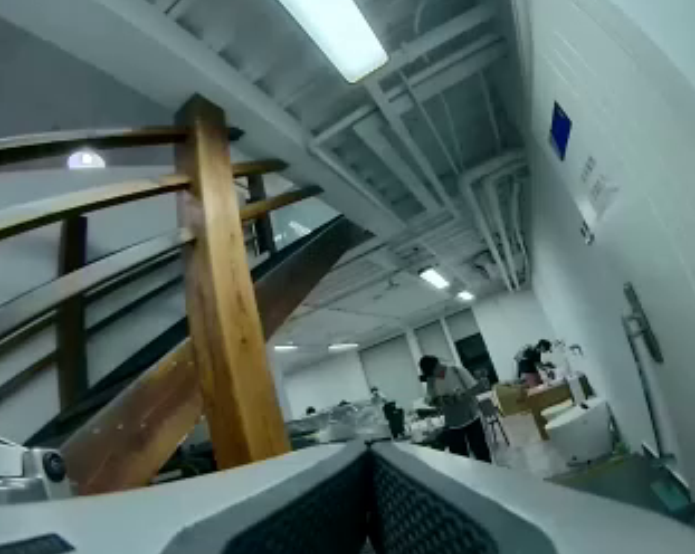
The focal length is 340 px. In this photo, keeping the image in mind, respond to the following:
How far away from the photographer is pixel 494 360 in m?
4.39

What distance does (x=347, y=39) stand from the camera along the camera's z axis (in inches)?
42.83

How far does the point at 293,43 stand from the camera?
1.38 metres

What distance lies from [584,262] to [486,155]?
1.08 meters

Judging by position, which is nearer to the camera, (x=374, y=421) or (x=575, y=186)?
(x=575, y=186)

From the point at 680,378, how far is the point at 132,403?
1.73 meters

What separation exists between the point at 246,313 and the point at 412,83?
129.5 cm

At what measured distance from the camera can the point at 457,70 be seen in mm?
1442

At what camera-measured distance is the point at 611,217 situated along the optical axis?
1.05m

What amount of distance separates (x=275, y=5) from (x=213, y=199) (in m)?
0.90

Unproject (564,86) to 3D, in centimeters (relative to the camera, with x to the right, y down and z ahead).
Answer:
(73.4, -66.0, 93.0)

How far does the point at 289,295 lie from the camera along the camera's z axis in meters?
1.50

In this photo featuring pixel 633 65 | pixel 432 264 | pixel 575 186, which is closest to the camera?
pixel 633 65

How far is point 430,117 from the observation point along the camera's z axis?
1831mm

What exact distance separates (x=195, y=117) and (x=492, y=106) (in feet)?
5.86

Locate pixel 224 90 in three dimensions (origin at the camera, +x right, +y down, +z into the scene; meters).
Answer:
(-0.521, -0.771, 1.272)

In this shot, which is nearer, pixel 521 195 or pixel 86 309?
pixel 86 309

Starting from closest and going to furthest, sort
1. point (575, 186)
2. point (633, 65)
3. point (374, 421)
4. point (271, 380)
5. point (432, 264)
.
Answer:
point (633, 65), point (271, 380), point (575, 186), point (374, 421), point (432, 264)

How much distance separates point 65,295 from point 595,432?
383.7 centimetres

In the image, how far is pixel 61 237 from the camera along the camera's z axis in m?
1.82

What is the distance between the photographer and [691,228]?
1.938 ft

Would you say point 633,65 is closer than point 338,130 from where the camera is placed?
Yes

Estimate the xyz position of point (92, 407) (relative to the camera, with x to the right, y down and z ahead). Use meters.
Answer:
(-1.468, 0.745, 1.649)
